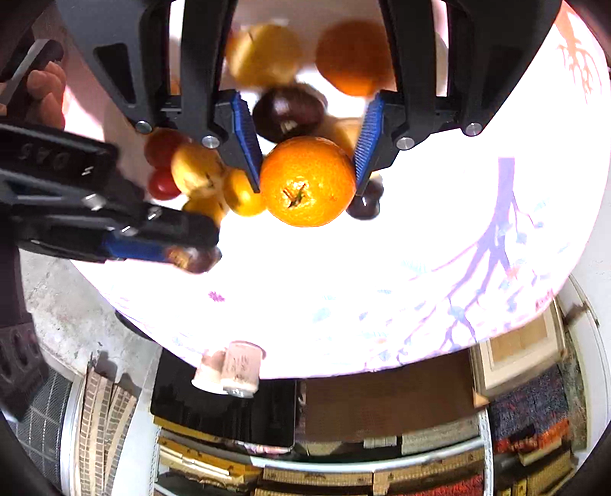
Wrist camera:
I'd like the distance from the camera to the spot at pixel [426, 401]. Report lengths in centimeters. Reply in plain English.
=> 80.8 centimeters, roughly.
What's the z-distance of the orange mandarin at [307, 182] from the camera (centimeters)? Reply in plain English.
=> The camera is 9.2 centimeters from the orange mandarin at [307, 182].
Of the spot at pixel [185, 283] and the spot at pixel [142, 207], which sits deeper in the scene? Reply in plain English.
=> The spot at pixel [185, 283] is farther.
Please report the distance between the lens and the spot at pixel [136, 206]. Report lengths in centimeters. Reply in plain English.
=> The camera is 7.3 centimeters from the spot at pixel [136, 206].
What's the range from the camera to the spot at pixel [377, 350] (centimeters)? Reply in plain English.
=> Roughly 36.2 centimeters.
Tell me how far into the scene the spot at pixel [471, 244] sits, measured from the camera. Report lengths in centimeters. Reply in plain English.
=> I'd estimate 20.4 centimeters.
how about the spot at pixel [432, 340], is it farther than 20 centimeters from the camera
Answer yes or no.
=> Yes
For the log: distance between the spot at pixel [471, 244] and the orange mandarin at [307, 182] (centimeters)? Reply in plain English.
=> About 20.6 centimeters, straight-line.
